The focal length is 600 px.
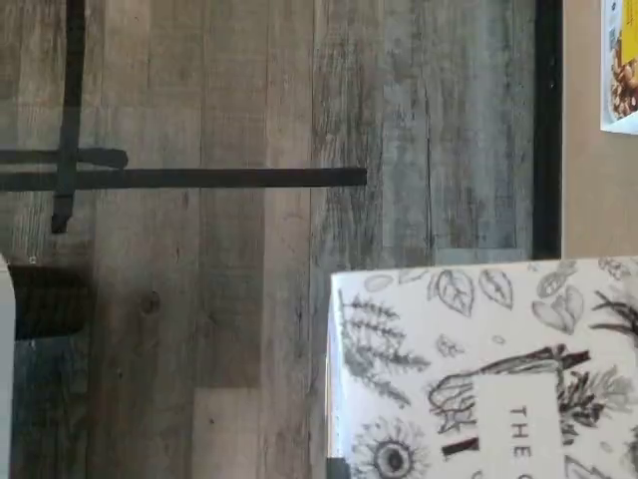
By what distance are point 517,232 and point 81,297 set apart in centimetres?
41.6

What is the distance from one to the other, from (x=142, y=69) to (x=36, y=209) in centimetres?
17.4

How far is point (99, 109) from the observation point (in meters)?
0.605

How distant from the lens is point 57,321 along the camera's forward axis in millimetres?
486

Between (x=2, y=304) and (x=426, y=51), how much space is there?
45.6cm

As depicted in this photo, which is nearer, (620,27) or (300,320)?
(620,27)

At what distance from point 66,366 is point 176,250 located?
0.501 feet

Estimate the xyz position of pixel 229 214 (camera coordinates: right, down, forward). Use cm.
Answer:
(-9.8, -3.6, 60.2)

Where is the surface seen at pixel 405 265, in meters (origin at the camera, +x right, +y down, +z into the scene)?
(0.078, 0.016, 0.602)

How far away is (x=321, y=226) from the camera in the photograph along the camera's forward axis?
60.3cm

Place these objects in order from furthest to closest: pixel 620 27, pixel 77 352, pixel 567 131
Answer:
pixel 77 352, pixel 567 131, pixel 620 27

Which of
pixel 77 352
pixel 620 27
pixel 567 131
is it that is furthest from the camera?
pixel 77 352

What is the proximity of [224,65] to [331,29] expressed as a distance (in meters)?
0.115

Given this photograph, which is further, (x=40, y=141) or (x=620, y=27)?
(x=40, y=141)

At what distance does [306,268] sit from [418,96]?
210mm

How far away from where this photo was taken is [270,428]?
587 mm

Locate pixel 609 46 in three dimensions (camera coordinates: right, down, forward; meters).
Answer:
(0.245, -0.177, 0.525)

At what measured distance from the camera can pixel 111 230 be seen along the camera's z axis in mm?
597

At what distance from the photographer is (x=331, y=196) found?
0.605 metres

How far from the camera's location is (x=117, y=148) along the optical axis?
23.74 inches

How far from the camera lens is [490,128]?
0.615 m

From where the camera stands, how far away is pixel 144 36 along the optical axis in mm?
611

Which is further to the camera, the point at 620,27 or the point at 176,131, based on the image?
the point at 176,131
